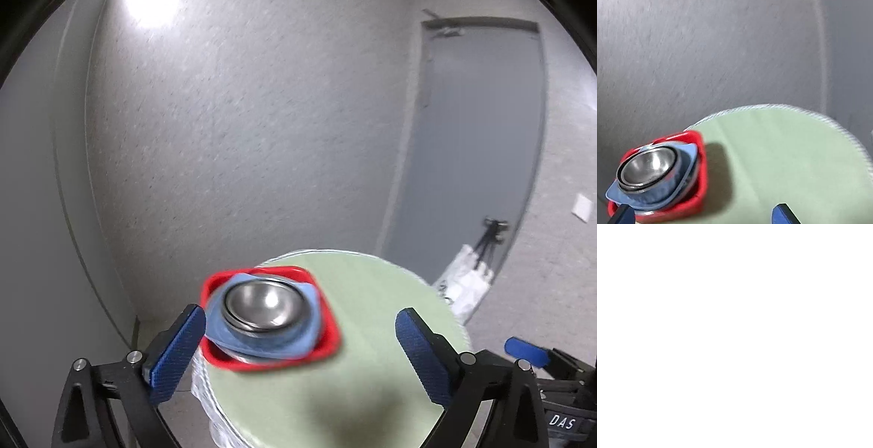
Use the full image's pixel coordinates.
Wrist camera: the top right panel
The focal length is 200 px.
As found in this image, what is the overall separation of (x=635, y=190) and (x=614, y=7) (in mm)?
1083

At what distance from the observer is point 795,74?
1.48 metres

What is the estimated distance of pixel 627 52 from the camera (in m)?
1.04

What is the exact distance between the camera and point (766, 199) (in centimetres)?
32.2

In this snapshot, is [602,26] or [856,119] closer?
[602,26]

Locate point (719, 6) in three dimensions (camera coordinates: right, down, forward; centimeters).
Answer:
(-6.7, -64.7, 110.2)

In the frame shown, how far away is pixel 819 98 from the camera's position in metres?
1.67

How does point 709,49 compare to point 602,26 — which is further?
point 709,49

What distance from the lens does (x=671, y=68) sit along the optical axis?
3.873 ft

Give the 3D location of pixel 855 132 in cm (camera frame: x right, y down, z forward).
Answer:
(95.0, 10.6, 137.7)

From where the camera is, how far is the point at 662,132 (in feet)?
4.46

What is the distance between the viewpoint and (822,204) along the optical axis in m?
0.29

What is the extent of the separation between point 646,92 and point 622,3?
59.5 centimetres

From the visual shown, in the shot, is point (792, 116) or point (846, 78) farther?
point (846, 78)

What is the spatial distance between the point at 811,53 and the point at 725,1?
0.74m

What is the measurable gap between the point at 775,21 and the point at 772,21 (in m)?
0.02

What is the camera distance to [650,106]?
4.071 ft
